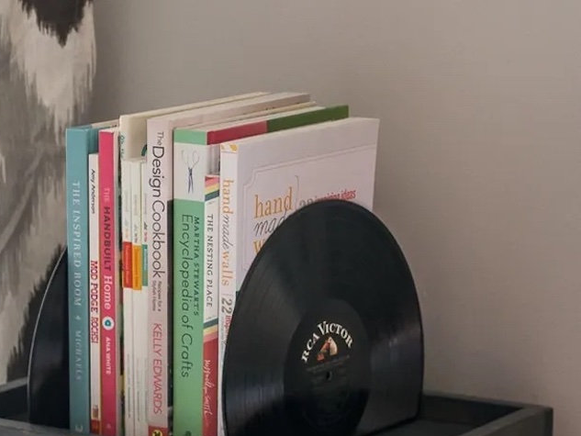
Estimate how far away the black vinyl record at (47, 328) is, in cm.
208.5
